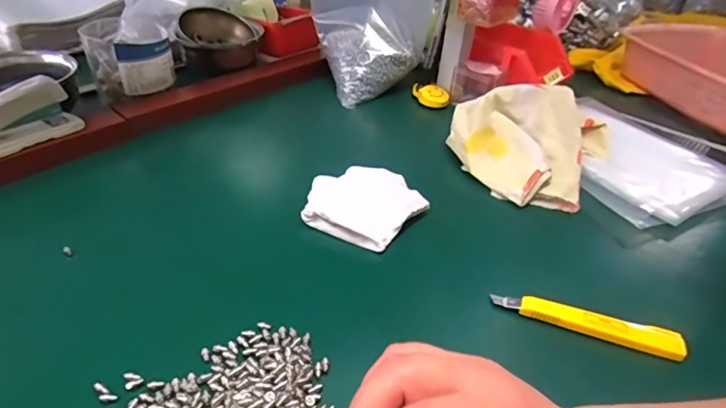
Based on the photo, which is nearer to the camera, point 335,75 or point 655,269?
point 655,269

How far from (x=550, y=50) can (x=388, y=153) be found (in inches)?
11.66

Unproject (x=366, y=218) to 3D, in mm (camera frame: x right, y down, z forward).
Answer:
(4, 13, 428)

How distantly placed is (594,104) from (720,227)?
26.7cm

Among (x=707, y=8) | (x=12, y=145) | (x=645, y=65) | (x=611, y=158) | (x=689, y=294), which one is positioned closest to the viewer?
(x=689, y=294)

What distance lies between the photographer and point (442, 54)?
0.668m

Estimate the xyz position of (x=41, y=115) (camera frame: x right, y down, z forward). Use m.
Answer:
(-0.329, -0.091, 0.478)

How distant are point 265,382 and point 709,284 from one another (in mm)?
388

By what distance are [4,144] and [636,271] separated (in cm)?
61.7

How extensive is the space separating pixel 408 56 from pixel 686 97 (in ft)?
1.308

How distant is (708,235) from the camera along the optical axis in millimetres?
452

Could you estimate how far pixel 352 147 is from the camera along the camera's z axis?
69.3cm

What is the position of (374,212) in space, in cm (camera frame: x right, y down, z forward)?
(1.0, 0.8, 43.5)

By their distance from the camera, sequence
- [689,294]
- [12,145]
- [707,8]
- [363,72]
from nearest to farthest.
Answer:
[689,294]
[12,145]
[363,72]
[707,8]

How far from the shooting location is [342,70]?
2.175ft

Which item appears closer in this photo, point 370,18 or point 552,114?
point 552,114

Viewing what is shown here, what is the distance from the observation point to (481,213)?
504 mm

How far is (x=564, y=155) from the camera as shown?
1.639 ft

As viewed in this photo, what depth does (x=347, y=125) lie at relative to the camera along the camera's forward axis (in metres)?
0.690

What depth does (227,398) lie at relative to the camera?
28.9 cm

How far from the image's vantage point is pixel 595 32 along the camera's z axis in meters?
0.826

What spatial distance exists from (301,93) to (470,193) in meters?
0.311

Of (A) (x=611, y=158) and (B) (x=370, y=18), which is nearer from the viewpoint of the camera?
(A) (x=611, y=158)
